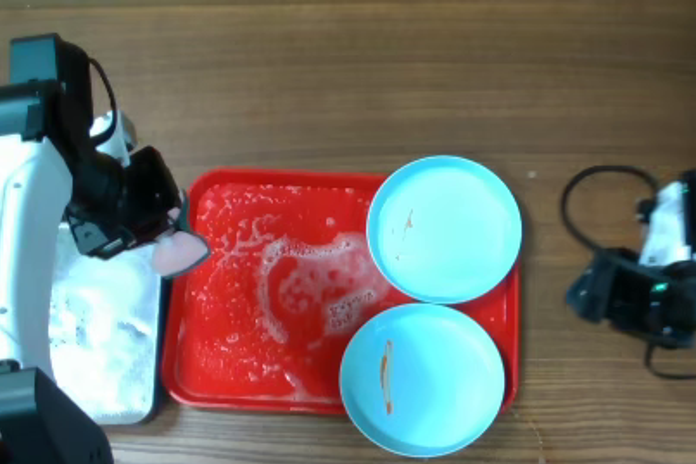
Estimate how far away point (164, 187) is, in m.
0.704
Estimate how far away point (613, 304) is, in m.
0.684
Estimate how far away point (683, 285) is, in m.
0.632
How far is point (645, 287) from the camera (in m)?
0.675
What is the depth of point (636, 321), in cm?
69.2
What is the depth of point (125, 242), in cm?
71.6
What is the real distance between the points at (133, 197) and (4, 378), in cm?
29.4
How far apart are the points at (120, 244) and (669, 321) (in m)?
0.487
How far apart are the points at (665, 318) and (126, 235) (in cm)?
47.6
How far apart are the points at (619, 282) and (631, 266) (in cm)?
1.9
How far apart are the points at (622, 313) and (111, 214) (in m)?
0.449
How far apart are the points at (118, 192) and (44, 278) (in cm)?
17.9
